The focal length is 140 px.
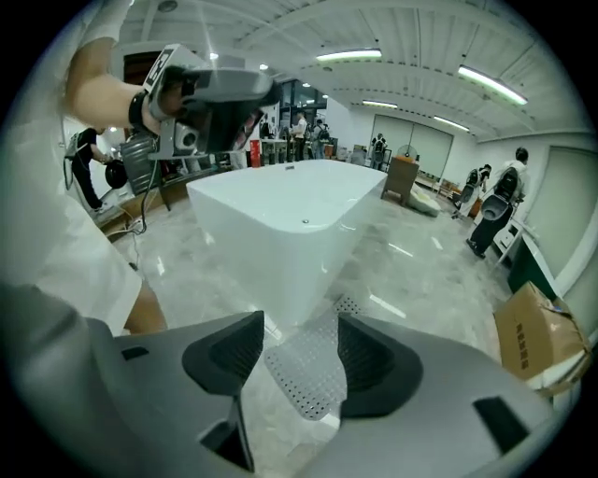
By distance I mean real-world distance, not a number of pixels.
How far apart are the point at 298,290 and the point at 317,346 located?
1.318ft

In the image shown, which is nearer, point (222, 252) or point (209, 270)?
point (222, 252)

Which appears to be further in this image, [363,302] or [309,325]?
[363,302]

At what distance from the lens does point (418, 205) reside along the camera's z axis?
2.041m

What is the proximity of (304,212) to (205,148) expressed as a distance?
260mm

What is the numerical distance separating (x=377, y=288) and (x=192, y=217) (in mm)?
1944

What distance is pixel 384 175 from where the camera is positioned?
1126mm

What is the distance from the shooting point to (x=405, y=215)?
73.66 inches

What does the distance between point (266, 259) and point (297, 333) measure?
1.598ft

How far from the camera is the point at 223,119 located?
0.392ft

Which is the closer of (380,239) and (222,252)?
(222,252)

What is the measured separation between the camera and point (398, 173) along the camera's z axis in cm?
192.0

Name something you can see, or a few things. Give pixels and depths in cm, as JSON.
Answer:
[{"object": "mat", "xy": [312, 372], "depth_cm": 48.4}]

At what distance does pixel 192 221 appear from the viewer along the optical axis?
1.331m

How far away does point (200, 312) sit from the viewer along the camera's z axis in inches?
25.46

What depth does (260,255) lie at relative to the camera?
1.279 feet

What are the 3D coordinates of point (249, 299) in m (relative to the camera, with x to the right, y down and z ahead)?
(-0.283, 0.327, 0.751)

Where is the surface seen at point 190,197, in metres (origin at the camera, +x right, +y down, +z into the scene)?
(-0.539, -0.221, 0.575)
